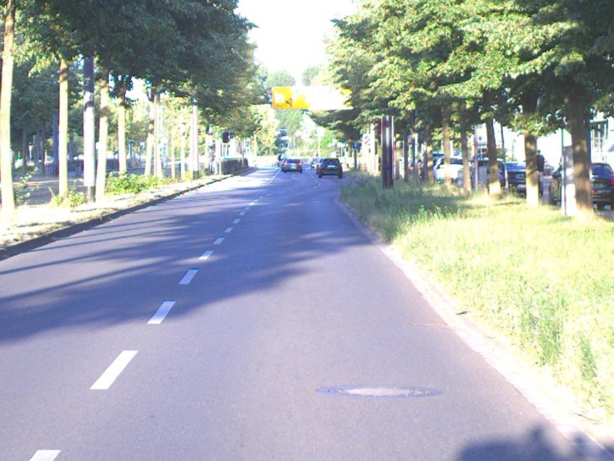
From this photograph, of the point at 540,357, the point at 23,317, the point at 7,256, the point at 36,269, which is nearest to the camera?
the point at 540,357

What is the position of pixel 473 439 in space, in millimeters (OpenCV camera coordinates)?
(921, 1149, 11744)

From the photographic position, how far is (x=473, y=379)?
595 inches

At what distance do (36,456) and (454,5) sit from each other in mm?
30557

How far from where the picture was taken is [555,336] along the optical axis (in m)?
16.6

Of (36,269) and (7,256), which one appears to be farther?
(7,256)

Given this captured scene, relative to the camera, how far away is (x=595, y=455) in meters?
11.2

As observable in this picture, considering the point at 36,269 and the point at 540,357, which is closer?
the point at 540,357

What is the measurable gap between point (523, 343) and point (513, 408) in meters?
4.73

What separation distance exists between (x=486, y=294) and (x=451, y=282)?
4.20 metres

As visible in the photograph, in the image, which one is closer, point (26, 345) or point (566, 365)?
point (566, 365)

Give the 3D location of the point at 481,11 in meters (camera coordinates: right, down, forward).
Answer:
(3.40, -4.21, 40.85)

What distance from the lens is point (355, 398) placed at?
14043 mm

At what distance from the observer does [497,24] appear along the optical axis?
133 ft

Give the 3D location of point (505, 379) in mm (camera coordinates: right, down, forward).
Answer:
(1437, 1065, 15267)

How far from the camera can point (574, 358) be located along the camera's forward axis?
14.8m

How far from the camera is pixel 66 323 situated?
19.7 meters

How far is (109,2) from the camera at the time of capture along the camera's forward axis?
45.7 m

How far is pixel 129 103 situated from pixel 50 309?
1677 inches

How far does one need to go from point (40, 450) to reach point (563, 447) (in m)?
2.80

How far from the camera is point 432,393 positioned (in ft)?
46.6

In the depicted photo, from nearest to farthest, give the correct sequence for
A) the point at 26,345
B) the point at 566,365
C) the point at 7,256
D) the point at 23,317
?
the point at 566,365
the point at 26,345
the point at 23,317
the point at 7,256

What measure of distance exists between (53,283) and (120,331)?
22.4 ft
